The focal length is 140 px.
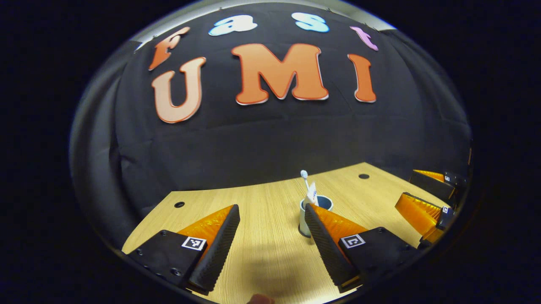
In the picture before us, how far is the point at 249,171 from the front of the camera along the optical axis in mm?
570

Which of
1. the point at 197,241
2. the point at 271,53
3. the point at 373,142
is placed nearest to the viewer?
the point at 197,241

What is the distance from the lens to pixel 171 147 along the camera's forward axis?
513mm

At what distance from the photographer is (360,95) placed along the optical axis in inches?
19.81

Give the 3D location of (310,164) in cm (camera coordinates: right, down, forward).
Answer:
(17.5, 4.8, 58.2)

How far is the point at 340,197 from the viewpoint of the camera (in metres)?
0.457

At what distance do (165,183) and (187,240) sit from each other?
0.735m

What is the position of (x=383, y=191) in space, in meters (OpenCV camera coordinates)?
(0.521, 0.191, 0.441)

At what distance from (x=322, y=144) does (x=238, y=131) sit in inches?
14.27

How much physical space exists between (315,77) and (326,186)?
0.541 metres

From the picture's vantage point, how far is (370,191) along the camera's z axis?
0.460 m

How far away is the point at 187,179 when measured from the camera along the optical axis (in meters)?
0.565

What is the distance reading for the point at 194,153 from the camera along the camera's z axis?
529 mm

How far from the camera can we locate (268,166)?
1.867 feet

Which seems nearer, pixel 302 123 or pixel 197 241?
pixel 197 241

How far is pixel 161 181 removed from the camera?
566 millimetres

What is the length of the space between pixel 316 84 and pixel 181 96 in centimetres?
58.2

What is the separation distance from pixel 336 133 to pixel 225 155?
1.627 feet

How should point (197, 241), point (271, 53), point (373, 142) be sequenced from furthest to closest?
point (373, 142), point (271, 53), point (197, 241)

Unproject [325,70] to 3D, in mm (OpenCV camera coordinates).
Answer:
(253, -441, 469)

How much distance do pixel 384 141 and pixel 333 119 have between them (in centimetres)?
38.7

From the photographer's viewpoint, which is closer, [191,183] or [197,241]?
[197,241]
